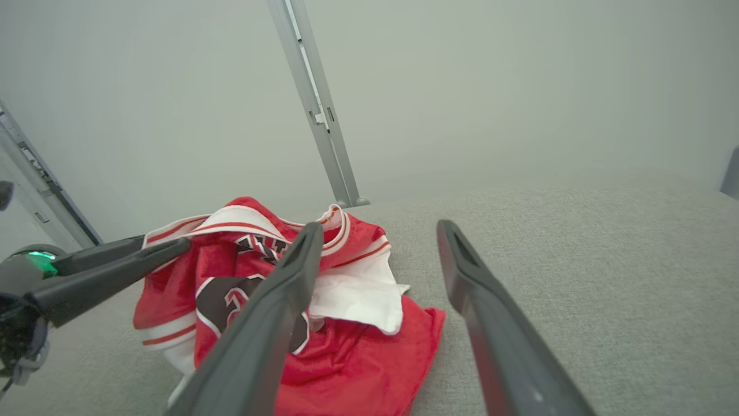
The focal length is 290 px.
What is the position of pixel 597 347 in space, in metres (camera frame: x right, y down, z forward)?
(0.162, 0.100, 0.197)

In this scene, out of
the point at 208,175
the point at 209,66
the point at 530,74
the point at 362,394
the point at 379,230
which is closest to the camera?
the point at 362,394

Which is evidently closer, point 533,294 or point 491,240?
point 533,294

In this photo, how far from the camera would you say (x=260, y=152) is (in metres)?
0.80

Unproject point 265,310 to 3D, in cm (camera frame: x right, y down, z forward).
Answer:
(-2.6, 2.5, 7.0)

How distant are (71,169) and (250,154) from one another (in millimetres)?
680

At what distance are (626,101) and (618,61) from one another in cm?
9.0

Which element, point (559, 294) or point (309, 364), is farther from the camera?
point (559, 294)

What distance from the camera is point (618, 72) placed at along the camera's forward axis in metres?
0.58

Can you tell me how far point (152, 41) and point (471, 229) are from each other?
0.88 m

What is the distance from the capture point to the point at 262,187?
0.86m

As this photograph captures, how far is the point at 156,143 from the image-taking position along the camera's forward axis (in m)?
0.83

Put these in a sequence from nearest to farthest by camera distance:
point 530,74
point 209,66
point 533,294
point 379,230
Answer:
point 533,294 < point 379,230 < point 530,74 < point 209,66

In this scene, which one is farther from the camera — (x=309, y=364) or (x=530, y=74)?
(x=530, y=74)

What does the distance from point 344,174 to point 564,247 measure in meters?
0.60

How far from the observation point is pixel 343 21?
2.043 feet

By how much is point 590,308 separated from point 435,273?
13.2 cm

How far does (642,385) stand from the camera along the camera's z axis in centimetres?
17.0

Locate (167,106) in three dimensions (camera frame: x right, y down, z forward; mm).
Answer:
(-558, -279, 772)

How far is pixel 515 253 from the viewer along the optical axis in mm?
294

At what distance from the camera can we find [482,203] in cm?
40.2

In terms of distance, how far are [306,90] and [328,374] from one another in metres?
0.66

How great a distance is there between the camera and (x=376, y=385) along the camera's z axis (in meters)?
0.19
